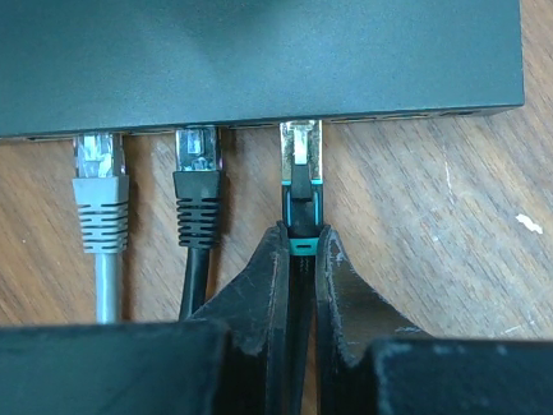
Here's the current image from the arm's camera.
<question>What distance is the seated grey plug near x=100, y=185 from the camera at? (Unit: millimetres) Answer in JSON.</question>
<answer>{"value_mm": 143}</answer>
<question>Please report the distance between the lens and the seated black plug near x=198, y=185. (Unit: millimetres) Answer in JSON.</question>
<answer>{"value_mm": 139}</answer>
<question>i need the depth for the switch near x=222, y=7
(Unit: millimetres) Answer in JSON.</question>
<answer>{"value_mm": 126}</answer>
